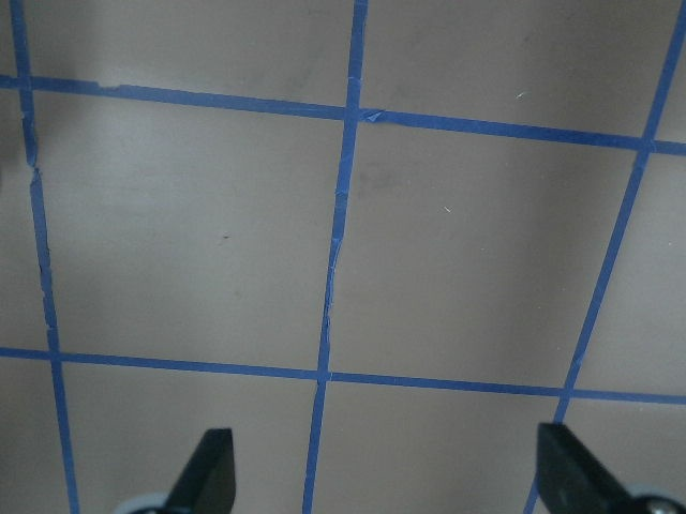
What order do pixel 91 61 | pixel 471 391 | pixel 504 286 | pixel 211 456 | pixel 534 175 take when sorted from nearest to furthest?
pixel 211 456
pixel 91 61
pixel 534 175
pixel 504 286
pixel 471 391

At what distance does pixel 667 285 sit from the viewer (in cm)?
44.1

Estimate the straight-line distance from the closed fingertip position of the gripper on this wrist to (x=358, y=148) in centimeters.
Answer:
27.2

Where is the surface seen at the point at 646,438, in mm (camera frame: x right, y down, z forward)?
(307, 183, 503)

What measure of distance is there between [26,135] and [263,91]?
18.6cm

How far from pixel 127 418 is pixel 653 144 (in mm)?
523

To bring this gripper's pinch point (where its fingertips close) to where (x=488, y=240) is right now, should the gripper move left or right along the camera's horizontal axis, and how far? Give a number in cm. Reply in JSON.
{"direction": "right", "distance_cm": 10.9}

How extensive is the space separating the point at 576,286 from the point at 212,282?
31.8 cm

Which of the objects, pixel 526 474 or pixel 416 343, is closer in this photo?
pixel 416 343

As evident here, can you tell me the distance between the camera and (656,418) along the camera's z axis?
19.44 inches

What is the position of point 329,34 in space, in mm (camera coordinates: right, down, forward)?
(-11, -163, 360)

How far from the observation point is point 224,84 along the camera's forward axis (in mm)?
370

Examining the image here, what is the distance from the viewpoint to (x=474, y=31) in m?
0.362

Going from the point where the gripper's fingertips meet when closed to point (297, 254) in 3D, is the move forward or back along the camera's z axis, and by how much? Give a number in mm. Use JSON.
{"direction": "forward", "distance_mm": 261}

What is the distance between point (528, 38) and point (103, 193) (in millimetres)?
348

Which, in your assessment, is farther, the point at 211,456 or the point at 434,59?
the point at 434,59

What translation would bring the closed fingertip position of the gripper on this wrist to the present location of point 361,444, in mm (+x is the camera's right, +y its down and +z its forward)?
(5, 128, 335)

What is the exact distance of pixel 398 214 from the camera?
1.348 feet

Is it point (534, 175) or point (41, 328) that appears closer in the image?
point (534, 175)

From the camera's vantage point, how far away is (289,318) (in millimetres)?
443

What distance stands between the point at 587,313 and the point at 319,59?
0.320 metres

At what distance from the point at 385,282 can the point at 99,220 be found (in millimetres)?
243

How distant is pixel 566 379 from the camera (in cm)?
47.4

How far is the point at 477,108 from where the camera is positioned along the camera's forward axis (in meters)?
0.382

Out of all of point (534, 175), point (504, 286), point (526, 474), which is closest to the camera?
point (534, 175)

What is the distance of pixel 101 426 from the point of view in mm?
480

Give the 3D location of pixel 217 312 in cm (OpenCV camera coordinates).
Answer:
(-11.2, 4.7, 43.9)
